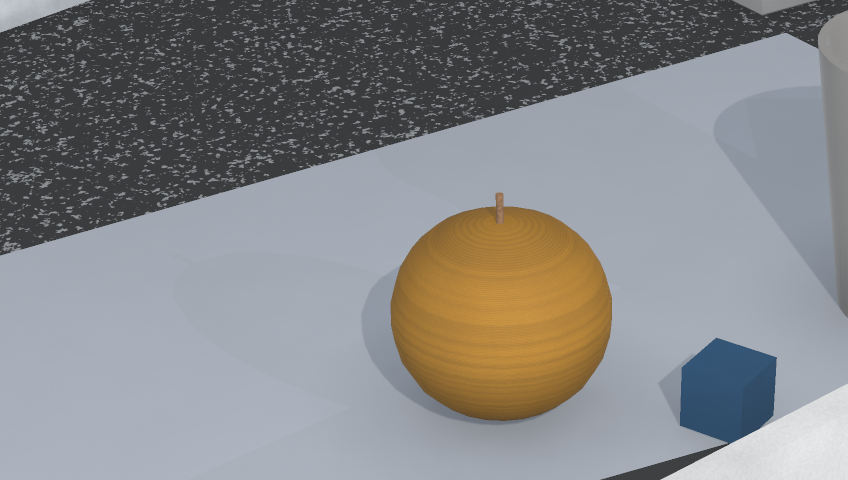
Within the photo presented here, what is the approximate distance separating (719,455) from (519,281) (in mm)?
202

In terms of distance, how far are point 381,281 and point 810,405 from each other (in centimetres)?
32.0

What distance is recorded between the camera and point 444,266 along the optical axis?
0.667 m

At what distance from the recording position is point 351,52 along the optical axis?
10.680 ft

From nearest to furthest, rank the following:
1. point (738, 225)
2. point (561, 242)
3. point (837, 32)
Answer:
1. point (561, 242)
2. point (837, 32)
3. point (738, 225)

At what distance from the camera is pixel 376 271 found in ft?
2.588

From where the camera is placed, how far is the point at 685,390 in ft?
2.242

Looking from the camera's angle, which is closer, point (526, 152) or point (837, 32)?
point (837, 32)

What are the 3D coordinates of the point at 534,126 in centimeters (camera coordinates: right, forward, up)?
(4.7, 89.6, 4.8)

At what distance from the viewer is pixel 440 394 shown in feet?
2.225

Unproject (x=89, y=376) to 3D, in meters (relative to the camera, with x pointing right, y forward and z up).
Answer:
(-0.115, 0.729, -0.047)

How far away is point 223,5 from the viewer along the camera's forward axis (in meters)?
3.441

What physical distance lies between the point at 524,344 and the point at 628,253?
0.146m

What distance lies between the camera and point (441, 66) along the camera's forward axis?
3198 millimetres

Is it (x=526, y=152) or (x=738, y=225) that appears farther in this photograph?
(x=526, y=152)

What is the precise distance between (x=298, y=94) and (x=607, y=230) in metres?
2.335

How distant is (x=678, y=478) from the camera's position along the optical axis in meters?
0.457

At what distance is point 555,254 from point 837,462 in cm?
19.9

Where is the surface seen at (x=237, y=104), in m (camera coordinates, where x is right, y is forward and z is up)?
(-0.273, 3.098, 0.198)

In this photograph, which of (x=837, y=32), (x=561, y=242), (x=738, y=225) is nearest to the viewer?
(x=561, y=242)

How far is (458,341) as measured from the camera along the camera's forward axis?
26.05 inches

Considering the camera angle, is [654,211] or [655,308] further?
[654,211]

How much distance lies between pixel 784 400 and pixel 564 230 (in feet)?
0.314
